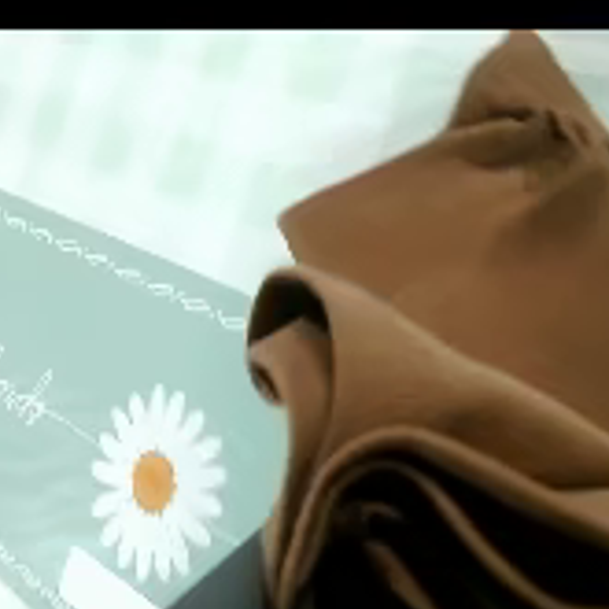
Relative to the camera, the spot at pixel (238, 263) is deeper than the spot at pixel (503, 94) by 7 cm.
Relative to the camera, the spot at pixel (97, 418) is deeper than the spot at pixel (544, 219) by 15 cm.
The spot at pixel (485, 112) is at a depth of 43 cm.
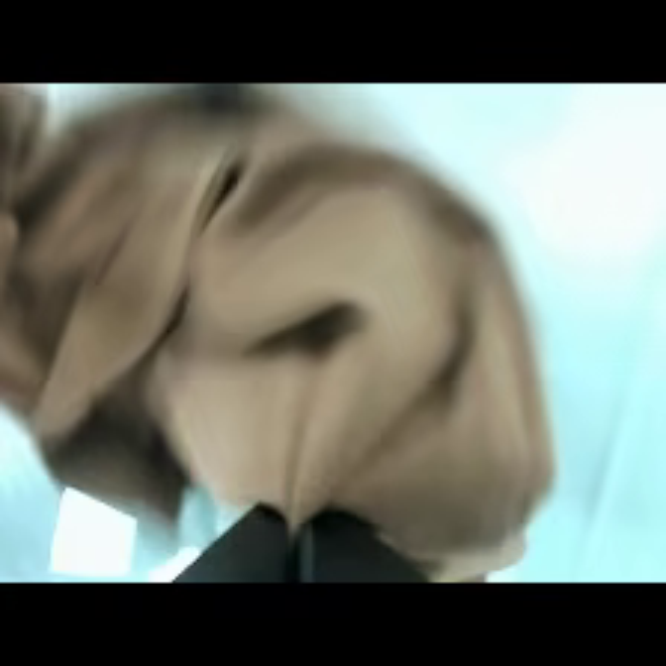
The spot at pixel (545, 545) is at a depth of 31 cm.
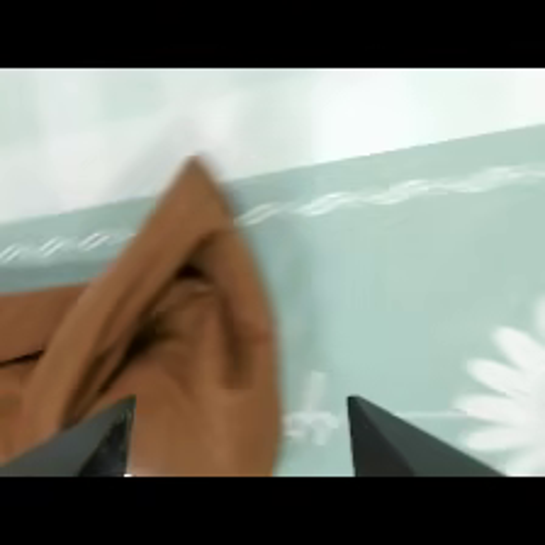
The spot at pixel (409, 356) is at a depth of 29 cm.
